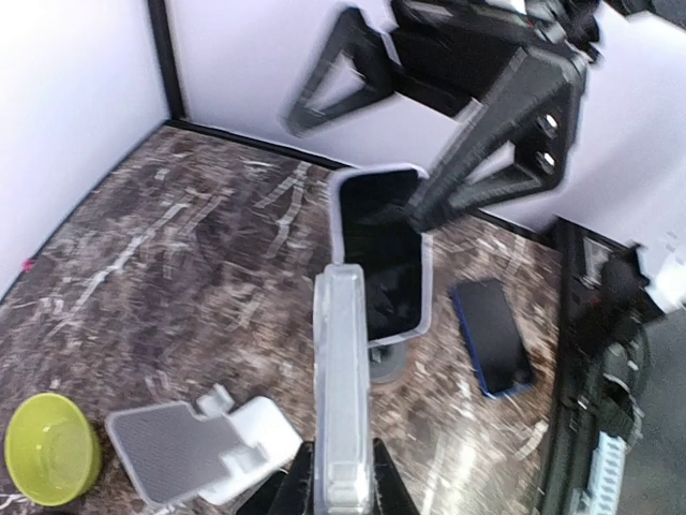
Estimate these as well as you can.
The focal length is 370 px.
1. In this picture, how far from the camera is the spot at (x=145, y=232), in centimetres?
45.7
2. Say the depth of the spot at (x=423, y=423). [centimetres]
34.2
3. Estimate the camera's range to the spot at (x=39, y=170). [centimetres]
40.7
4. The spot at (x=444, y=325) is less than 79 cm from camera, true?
yes
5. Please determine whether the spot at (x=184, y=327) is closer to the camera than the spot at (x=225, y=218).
yes
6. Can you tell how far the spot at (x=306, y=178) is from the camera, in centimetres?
53.3
